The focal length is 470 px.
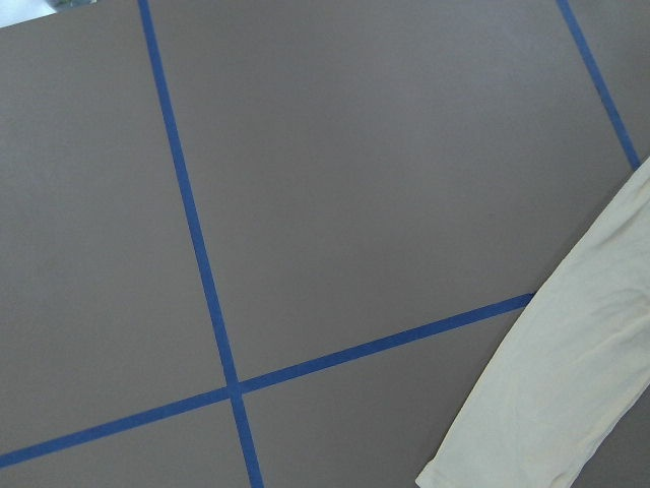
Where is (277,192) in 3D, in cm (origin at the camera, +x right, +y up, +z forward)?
(-4.3, 4.9, 43.0)

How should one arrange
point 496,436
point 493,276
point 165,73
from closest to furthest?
point 496,436
point 493,276
point 165,73

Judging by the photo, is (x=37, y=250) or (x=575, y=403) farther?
(x=37, y=250)

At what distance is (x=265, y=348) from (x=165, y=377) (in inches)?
3.45

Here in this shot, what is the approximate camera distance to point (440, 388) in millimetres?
395

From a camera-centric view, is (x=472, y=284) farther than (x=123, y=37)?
No

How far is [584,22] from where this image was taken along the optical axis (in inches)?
18.18

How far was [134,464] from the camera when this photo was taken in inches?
15.17

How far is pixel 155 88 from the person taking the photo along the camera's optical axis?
1.480 ft

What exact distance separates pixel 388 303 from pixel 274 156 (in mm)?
169

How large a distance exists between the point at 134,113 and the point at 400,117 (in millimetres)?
251

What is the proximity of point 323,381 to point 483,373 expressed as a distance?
0.438 feet

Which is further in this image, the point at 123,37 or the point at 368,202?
the point at 123,37

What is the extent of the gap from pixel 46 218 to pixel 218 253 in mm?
161

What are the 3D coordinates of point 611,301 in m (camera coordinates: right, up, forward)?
(0.245, -0.047, 0.404)

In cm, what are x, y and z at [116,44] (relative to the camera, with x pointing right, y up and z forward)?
(-20.5, 19.8, 46.1)

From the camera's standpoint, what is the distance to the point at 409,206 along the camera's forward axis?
1.398 feet

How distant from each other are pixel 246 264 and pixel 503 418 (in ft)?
0.820

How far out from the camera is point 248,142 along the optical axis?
1.443ft

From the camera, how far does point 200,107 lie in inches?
17.60

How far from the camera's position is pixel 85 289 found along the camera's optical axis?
16.28 inches

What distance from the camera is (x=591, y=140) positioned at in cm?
43.7

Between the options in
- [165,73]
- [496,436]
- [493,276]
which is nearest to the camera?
[496,436]
